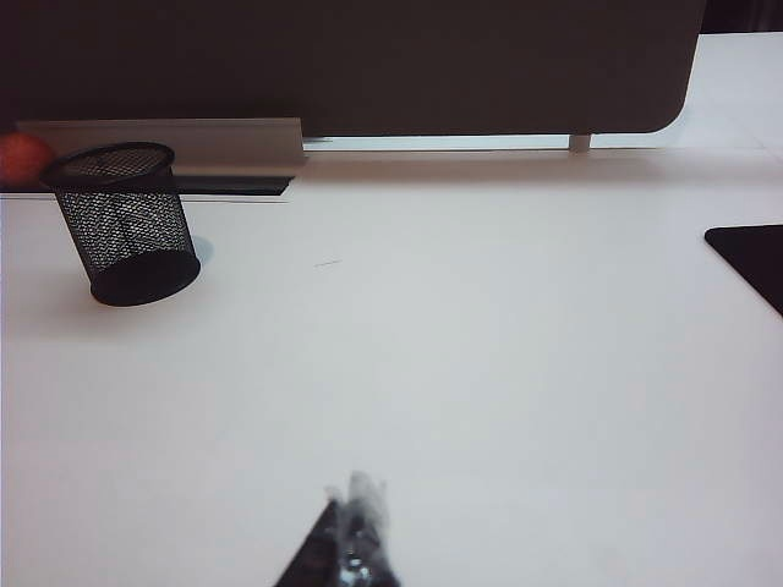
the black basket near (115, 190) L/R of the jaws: left
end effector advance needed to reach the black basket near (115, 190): 29.8 centimetres
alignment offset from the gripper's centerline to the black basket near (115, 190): left 19.1 centimetres, then down 5.9 centimetres
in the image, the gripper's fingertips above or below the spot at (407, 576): above
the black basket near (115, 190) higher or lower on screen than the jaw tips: higher
